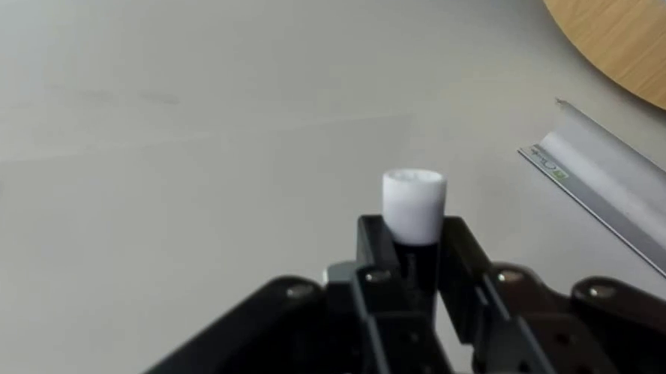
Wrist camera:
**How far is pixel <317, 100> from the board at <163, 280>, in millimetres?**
300 mm

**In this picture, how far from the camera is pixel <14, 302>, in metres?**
0.316 m

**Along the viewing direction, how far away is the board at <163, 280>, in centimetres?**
34.6 cm

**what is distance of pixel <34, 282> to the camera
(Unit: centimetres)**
33.0 cm

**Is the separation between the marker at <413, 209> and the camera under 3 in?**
no

